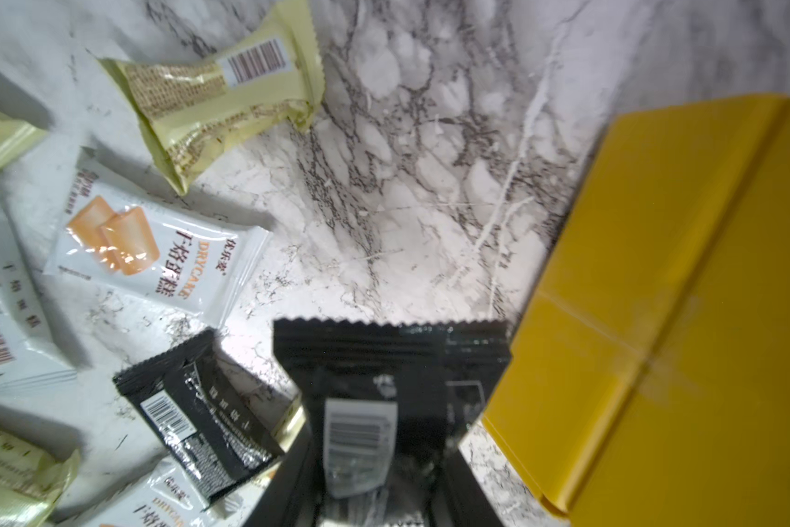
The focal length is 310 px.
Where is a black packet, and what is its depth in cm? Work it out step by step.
Pixel: (177, 389)
Opposite edges: (161, 354), (238, 486)
Apparent span = √((238 − 161)² + (486 − 354)²) = 153 px
Physical span ≈ 7.6 cm
Depth = focal length × physical span ÷ apparent span = 310 × 7.6 ÷ 153 = 15.4 cm
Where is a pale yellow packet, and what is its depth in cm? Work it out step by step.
Pixel: (205, 105)
Opposite edges: (140, 127), (322, 67)
Apparent span = √((322 − 140)² + (127 − 67)²) = 192 px
Physical span ≈ 7.5 cm
Depth = focal length × physical span ÷ apparent span = 310 × 7.5 ÷ 192 = 12.1 cm
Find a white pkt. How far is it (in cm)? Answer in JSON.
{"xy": [183, 259], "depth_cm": 14.1}
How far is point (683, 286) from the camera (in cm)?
13.6
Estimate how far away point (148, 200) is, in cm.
13.1
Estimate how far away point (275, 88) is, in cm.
12.4
